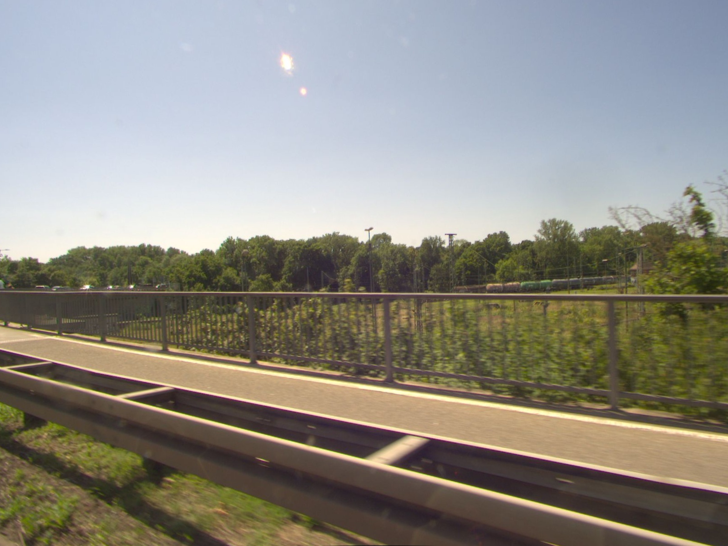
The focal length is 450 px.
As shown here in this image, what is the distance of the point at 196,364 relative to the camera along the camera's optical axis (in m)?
6.68

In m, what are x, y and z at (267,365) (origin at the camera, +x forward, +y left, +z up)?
(9.76, 2.10, -1.94)

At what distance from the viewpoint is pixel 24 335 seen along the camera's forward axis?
11050 millimetres

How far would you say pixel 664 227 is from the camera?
25.1ft

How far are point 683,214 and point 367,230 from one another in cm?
2815

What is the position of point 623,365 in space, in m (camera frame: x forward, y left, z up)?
(4.46, -2.65, -0.90)

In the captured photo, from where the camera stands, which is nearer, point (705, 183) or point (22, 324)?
point (705, 183)

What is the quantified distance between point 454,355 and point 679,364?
246 cm

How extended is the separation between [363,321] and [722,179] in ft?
22.9

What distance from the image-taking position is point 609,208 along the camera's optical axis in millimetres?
8900

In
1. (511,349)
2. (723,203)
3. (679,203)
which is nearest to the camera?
(511,349)

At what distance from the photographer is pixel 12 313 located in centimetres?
1354

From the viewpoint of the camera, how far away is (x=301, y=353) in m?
6.20

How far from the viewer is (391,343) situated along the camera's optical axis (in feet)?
17.0

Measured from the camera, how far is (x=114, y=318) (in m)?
8.94

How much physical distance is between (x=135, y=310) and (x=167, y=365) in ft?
7.85

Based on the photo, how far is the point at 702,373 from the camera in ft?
13.9

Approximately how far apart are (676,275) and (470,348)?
230 inches

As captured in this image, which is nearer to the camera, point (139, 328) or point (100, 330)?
point (139, 328)

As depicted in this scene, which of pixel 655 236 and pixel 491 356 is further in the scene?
pixel 655 236

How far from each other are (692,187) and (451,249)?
185 feet

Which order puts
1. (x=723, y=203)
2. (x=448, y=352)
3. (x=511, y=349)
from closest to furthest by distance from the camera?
1. (x=511, y=349)
2. (x=448, y=352)
3. (x=723, y=203)

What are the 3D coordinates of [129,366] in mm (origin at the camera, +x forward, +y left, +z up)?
(6859, 3548, -1360)
